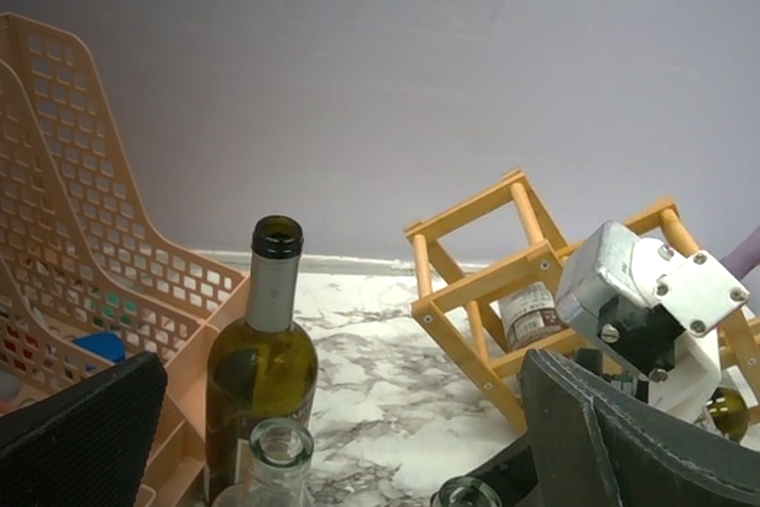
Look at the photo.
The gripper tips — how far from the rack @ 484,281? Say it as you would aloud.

thirty-seven centimetres

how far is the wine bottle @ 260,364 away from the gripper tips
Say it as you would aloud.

twenty-five centimetres

